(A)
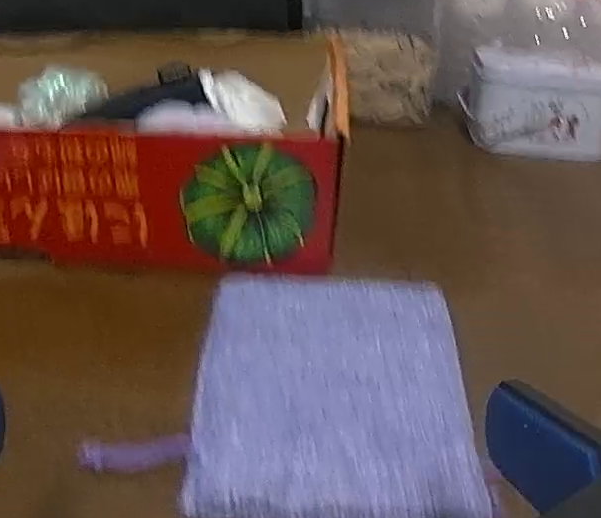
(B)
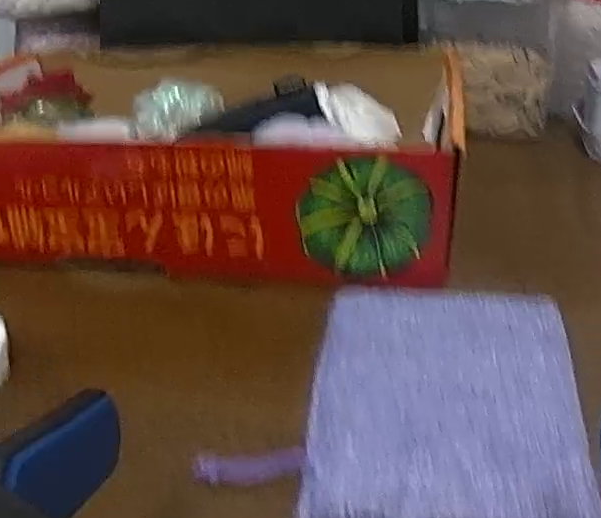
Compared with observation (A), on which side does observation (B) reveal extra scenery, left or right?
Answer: left
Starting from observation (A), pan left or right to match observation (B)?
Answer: left
